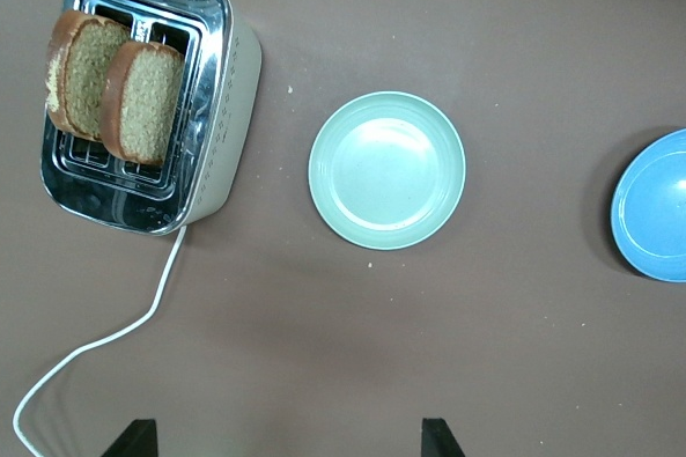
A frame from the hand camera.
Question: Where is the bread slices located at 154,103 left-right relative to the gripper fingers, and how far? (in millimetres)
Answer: left by 139 millimetres

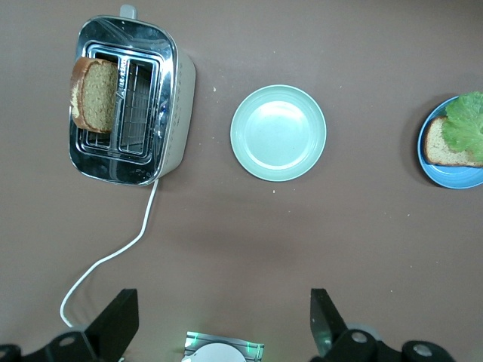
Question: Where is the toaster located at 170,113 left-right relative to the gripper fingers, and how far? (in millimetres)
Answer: left by 103 millimetres

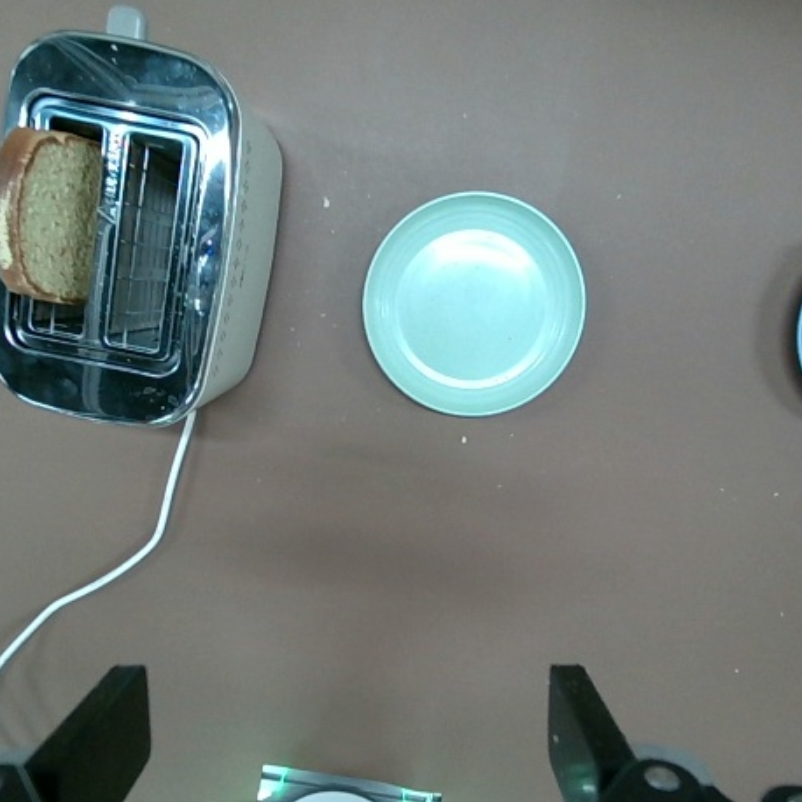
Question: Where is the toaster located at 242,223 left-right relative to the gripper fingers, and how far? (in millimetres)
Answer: left by 97 millimetres

